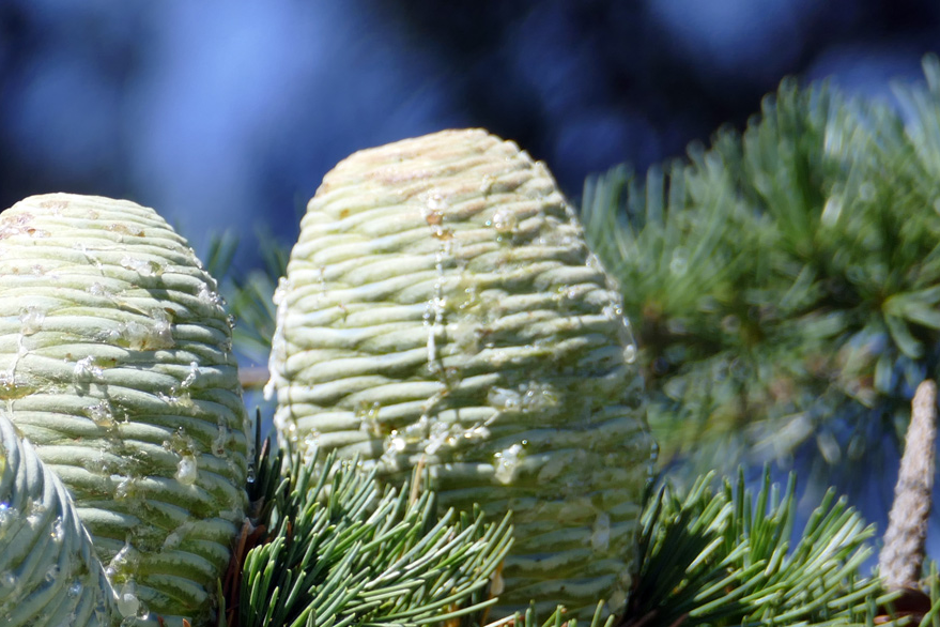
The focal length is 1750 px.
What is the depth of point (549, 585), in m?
0.263
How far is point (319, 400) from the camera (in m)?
0.270
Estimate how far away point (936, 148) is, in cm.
40.2
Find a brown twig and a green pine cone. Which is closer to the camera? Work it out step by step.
Brown twig: pixel (911, 498), depth ≈ 30.3 cm
Green pine cone: pixel (472, 355), depth ≈ 26.1 cm
Depths: 26.1 < 30.3
Closer: green pine cone
